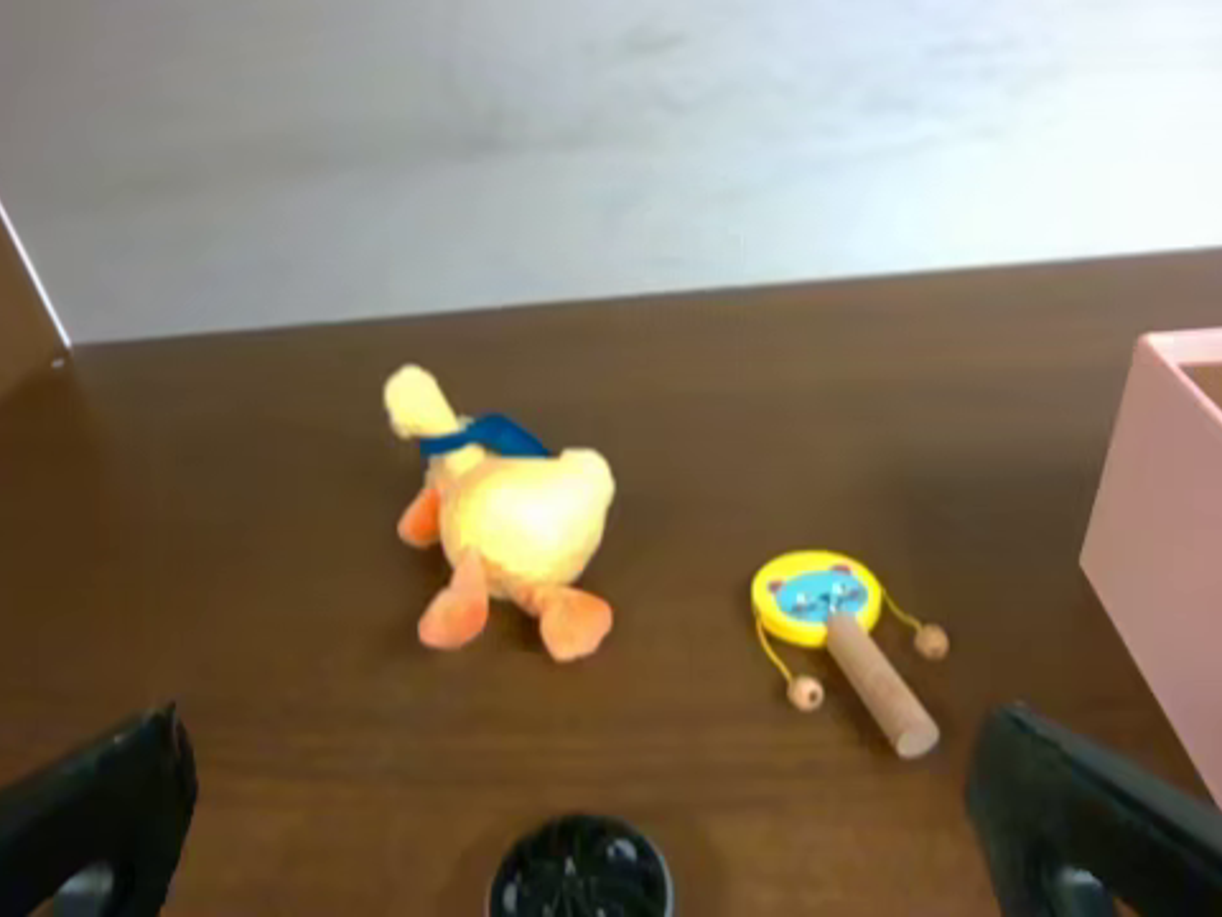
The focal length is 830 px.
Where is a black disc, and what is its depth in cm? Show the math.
Pixel: (586, 869)
Edges: (500, 866), (665, 866)
Size in the image = 665 - 500 = 165 px
Actual size ≈ 4.8 cm
Depth = focal length · actual size / size in the image = 830 · 4.8 / 165 = 24.1 cm
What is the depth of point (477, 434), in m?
0.374
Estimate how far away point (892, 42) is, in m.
0.515
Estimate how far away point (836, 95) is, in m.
0.536
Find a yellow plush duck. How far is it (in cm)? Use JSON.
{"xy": [512, 505], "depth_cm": 33.5}
